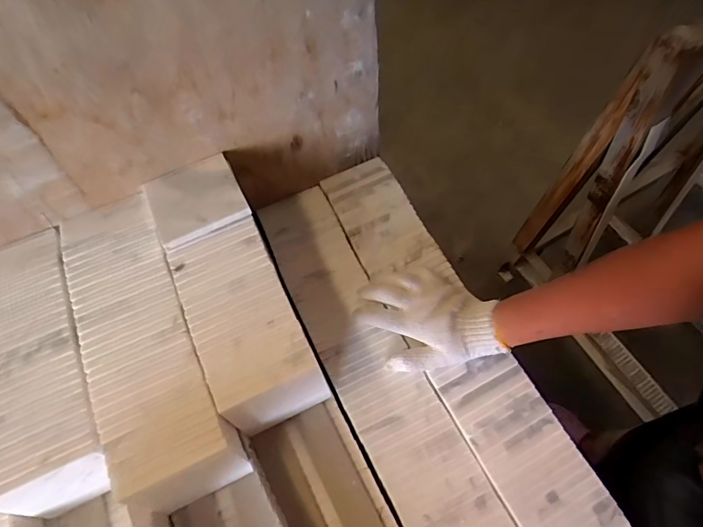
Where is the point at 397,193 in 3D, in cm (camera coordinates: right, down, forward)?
(6.6, -10.2, 62.3)

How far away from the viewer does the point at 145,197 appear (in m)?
0.50

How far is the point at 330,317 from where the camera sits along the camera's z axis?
54.3 centimetres

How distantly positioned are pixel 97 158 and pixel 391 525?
495 millimetres

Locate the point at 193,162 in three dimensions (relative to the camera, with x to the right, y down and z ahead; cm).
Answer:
(-18.9, -12.1, 51.2)

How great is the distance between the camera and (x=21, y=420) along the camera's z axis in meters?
0.39

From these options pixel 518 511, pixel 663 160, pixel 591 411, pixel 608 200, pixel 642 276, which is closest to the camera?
pixel 642 276

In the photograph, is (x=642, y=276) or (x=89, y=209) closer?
(x=642, y=276)

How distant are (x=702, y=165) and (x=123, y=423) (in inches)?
53.87

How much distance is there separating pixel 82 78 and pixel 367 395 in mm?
434

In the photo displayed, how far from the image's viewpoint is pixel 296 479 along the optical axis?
0.46 metres

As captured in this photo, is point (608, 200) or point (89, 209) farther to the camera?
point (608, 200)

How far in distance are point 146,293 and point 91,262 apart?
77 millimetres

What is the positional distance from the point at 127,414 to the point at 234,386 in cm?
10.0

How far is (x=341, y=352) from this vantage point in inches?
20.63

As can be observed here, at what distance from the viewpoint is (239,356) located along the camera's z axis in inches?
16.46

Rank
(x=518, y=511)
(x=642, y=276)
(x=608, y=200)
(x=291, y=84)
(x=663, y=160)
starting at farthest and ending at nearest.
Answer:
(x=663, y=160), (x=608, y=200), (x=291, y=84), (x=518, y=511), (x=642, y=276)

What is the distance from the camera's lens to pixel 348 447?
0.47 m

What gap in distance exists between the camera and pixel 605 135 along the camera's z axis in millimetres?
843

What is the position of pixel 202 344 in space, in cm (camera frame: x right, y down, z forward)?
(-14.7, 8.0, 42.3)

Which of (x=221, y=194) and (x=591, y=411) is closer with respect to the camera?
(x=221, y=194)

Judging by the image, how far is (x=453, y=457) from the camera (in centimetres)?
46.7

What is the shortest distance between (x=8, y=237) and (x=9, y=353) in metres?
0.14
